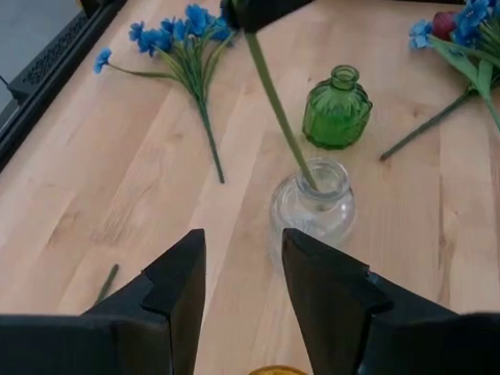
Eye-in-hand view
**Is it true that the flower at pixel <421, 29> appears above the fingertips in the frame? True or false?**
True.

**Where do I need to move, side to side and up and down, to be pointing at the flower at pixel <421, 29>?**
Right 9.0 inches, up 3.9 inches.

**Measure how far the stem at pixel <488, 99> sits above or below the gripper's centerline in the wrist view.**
Up 1.0 inches.

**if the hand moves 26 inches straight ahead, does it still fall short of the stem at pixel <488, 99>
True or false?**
False.

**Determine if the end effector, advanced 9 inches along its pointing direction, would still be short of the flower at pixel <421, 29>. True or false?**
True.

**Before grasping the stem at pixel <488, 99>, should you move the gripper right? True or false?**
True.

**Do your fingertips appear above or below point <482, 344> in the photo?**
Above.

